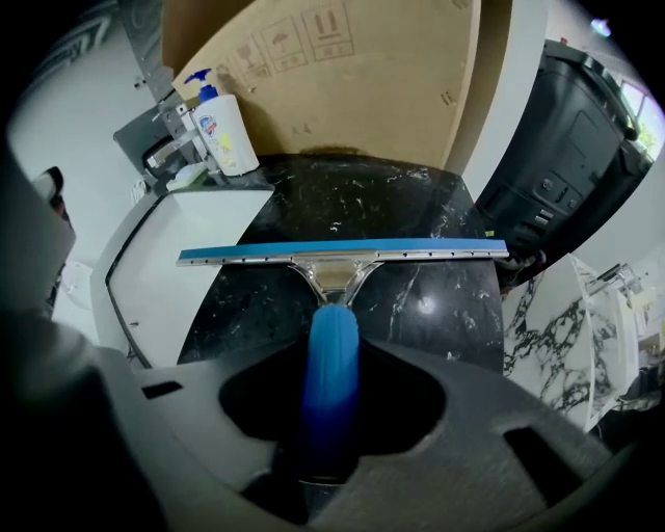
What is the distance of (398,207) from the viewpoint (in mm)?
175

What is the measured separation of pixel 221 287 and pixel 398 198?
0.226 metres

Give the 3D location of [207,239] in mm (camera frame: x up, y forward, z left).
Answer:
(32, 185, 176)

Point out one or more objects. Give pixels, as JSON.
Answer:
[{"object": "blade", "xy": [343, 250]}, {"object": "blue handle", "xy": [329, 364]}]

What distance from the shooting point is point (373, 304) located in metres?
0.124

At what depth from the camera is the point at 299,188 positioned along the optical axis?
0.688 feet

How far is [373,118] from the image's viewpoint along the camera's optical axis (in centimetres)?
17.7

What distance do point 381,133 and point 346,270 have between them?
0.225 meters

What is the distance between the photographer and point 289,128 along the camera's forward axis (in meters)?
0.220

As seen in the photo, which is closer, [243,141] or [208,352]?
[208,352]

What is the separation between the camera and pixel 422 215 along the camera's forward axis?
16.6 centimetres

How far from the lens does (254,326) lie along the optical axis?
11.9 cm

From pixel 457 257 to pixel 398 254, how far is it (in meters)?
0.065

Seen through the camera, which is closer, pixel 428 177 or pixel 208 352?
pixel 208 352

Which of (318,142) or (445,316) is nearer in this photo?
(445,316)

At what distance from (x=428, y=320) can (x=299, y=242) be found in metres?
0.135

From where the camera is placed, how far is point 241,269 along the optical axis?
0.489 feet

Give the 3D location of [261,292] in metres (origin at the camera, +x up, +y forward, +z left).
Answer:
(-0.027, 0.133, 0.064)
